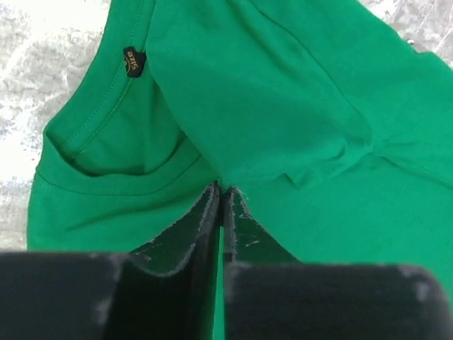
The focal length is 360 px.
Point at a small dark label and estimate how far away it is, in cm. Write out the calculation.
Position in the image: (134, 59)
Endpoints: (134, 48), (134, 77)
Apparent span = 77 - 48 = 29 px
True span ~ 1.7 cm
Distance from the camera = focal length * true span / apparent span = 360 * 1.7 / 29 = 21.1 cm
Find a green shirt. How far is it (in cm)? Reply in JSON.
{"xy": [368, 155], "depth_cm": 30.6}
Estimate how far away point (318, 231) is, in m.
0.312
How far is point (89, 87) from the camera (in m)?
0.216
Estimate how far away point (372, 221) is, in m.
0.330
